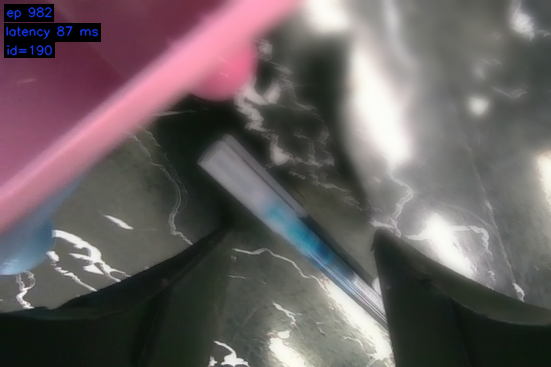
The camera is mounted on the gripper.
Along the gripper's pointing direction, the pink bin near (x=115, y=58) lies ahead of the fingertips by 1.8 cm.
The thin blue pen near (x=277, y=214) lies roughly 1.5 cm from the fingertips.
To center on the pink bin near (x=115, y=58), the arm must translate left.
